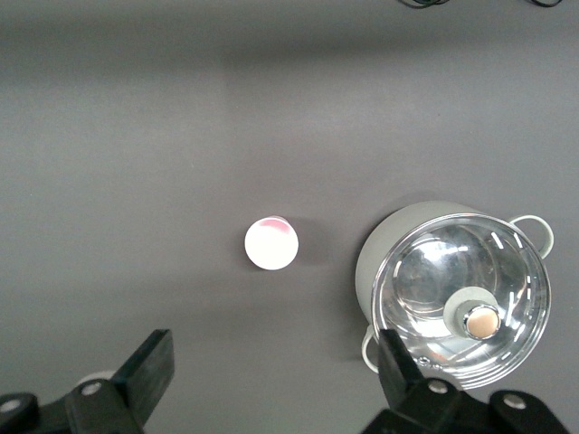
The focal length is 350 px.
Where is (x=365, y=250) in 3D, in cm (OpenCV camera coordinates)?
(11.6, 5.1, 54.9)

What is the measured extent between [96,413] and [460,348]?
0.52 metres

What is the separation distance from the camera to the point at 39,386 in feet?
2.06

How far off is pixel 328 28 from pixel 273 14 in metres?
0.09

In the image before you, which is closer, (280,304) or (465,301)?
(465,301)

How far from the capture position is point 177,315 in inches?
24.02

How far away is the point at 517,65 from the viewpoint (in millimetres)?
548

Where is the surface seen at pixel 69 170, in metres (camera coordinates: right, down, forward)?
(-0.367, -0.079, 0.572)

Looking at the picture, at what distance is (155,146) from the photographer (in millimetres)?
566

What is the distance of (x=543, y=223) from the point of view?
1.572 ft

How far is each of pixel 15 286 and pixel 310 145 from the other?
56.3 centimetres

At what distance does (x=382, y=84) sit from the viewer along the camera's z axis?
1.813ft

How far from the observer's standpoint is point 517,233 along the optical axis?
18.59 inches

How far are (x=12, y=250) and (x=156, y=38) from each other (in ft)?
1.42

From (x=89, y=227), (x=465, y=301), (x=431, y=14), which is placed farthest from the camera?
(x=89, y=227)

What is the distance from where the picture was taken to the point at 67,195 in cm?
57.8

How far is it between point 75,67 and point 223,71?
0.766 feet

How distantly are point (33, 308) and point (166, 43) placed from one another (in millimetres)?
506

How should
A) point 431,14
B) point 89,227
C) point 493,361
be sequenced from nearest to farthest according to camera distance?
1. point 493,361
2. point 431,14
3. point 89,227

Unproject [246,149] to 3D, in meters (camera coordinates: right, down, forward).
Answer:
(-0.073, -0.112, 0.568)

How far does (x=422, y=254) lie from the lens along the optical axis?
541 mm

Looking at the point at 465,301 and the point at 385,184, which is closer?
the point at 465,301

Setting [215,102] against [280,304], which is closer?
[215,102]
